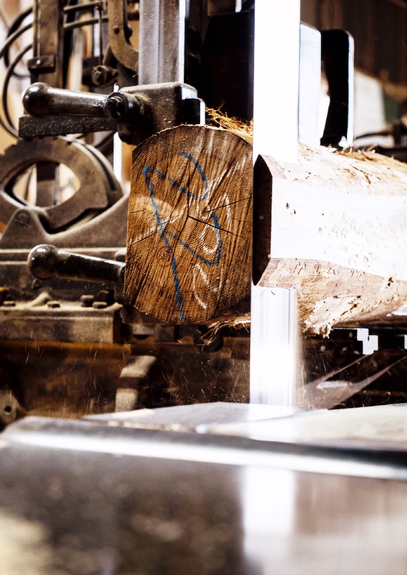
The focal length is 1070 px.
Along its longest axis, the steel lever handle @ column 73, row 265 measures 0.7 feet.
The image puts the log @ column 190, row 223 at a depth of 6.8 feet.
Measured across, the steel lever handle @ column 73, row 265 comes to 0.2 feet.
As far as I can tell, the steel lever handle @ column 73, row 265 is 7.7 feet from the camera.
